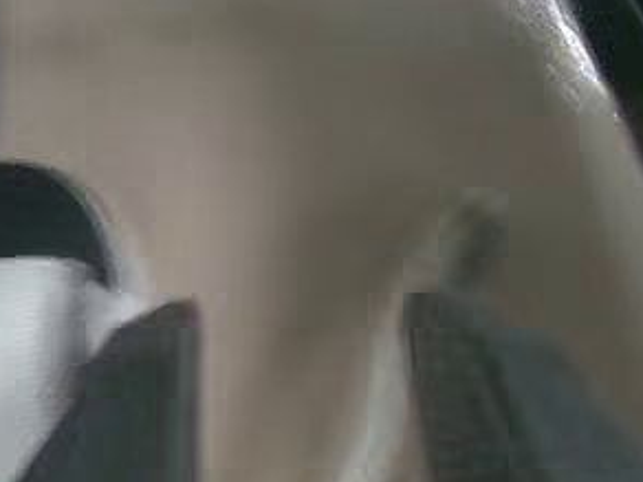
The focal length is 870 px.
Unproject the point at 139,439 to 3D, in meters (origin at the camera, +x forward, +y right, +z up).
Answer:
(0.068, -0.014, -0.016)

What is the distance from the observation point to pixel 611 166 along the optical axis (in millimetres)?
235

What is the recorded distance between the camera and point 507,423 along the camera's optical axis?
0.070 m

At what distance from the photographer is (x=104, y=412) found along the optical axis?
0.226 feet

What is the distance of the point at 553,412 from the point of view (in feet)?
0.230

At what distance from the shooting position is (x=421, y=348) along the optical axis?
0.090m

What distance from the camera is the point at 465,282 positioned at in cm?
20.9

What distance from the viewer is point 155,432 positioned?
0.225ft

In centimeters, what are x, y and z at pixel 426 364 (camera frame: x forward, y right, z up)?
(8.8, 1.0, -1.2)

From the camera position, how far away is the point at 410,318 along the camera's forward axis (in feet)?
0.314

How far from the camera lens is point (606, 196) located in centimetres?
22.9

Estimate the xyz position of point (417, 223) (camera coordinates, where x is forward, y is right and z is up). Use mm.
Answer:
(222, 24, 4)
